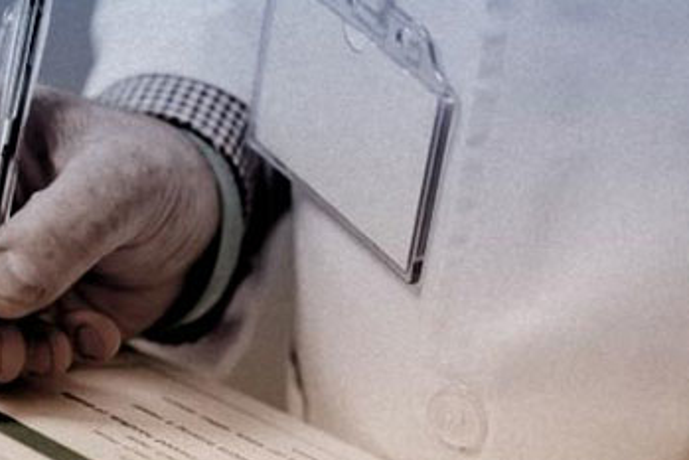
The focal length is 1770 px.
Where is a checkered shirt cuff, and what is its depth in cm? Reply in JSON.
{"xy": [194, 117], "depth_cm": 56.2}
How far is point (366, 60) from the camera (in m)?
0.503
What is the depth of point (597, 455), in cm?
46.2
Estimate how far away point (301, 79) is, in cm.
53.5
